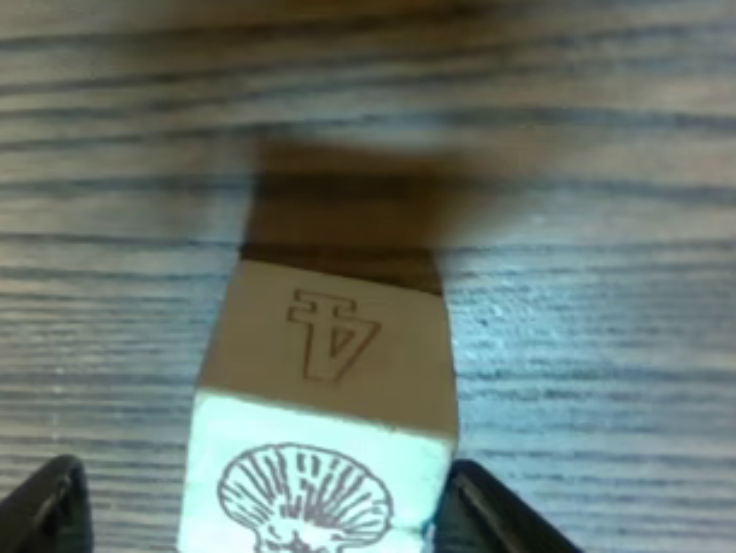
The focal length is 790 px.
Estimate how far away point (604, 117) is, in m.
0.098
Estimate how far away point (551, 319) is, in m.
0.113
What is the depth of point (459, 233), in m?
0.108
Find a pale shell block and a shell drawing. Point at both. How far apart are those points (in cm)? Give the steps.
Pale shell block: pixel (326, 402), depth ≈ 9.2 cm
Shell drawing: pixel (300, 493), depth ≈ 9.6 cm
Offset across the image ≈ 1.2 cm
Depth offset = 9.6 - 9.2 = 0.4 cm
Distance = √(offset across the image² + depth offset²) = √(1.2² + 0.4²) = 1.3 cm
